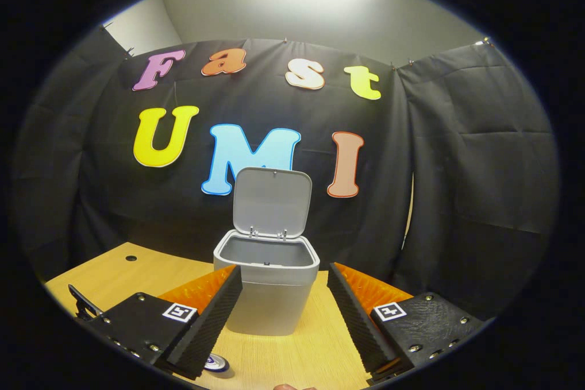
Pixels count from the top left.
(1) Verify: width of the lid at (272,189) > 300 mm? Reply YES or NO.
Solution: NO
